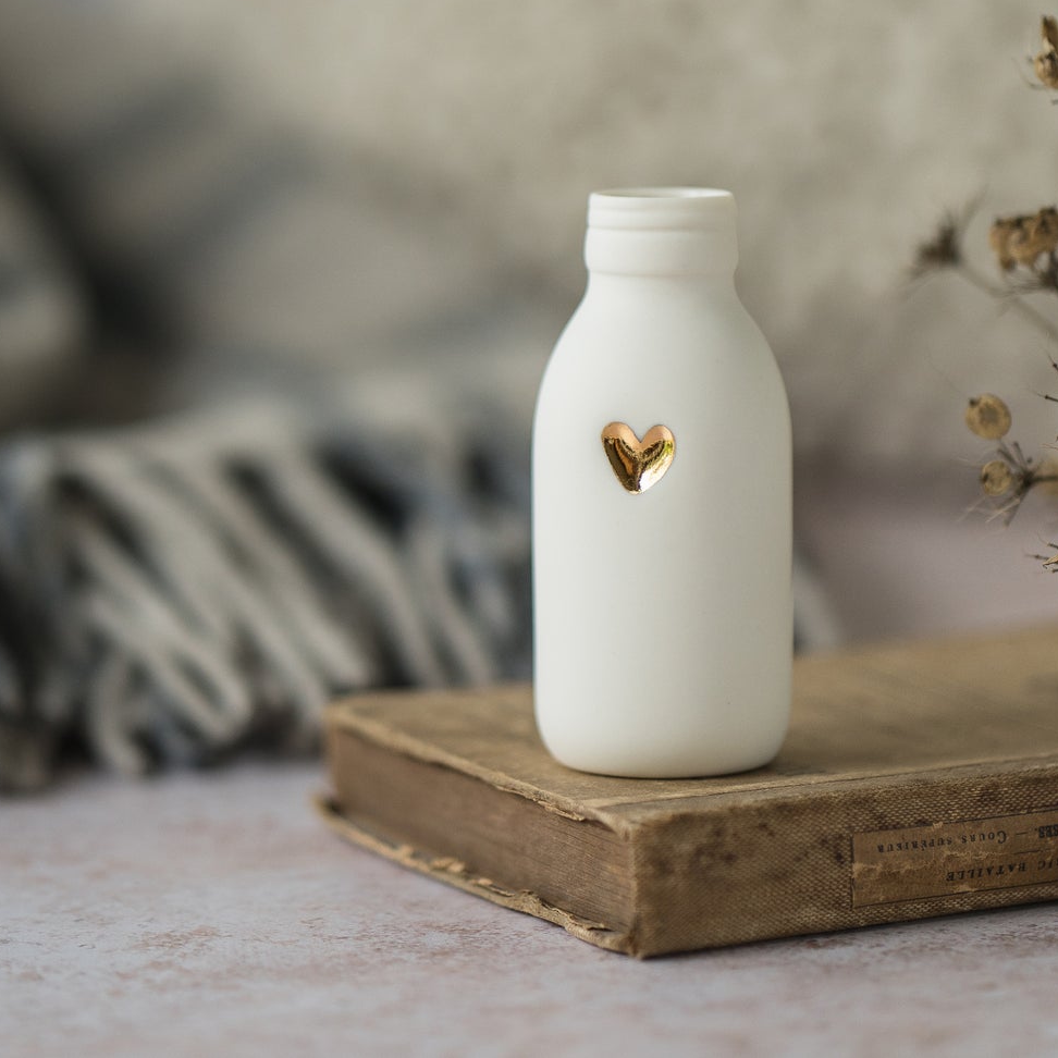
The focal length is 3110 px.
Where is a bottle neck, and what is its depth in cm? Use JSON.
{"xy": [662, 234], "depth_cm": 57.9}
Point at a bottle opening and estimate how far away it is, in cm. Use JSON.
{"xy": [664, 209], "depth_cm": 57.9}
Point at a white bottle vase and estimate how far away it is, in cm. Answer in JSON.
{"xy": [661, 502], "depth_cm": 57.5}
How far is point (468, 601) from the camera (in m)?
0.761
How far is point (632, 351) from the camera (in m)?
0.578
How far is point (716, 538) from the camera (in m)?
0.577
